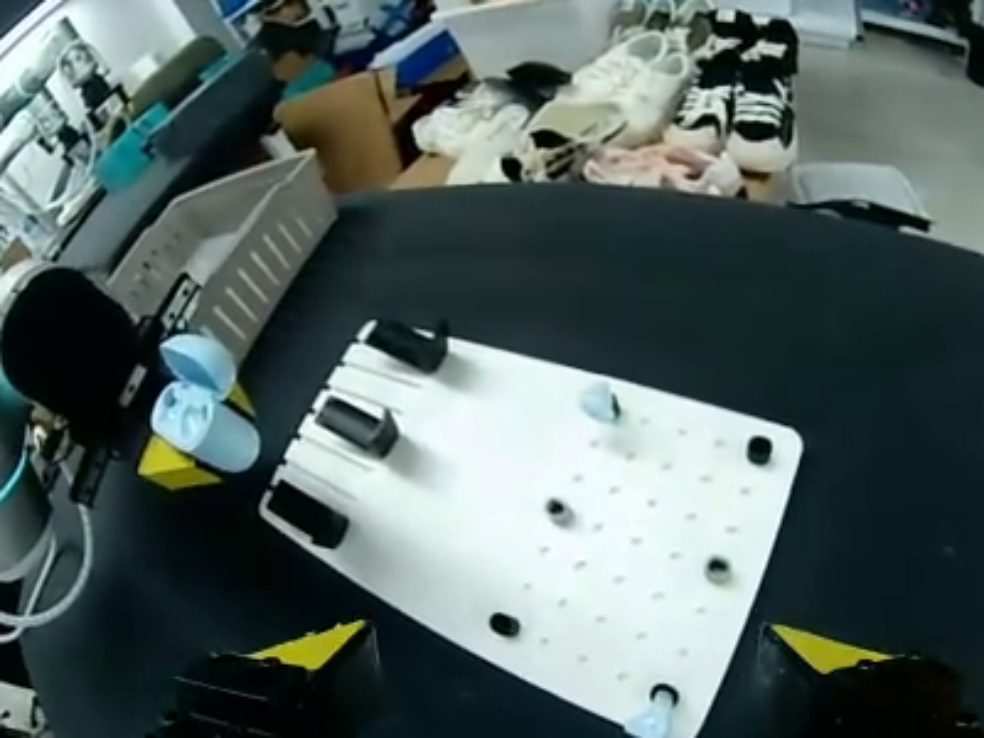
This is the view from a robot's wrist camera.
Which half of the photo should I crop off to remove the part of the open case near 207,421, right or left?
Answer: left
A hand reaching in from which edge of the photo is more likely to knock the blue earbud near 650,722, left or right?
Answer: right
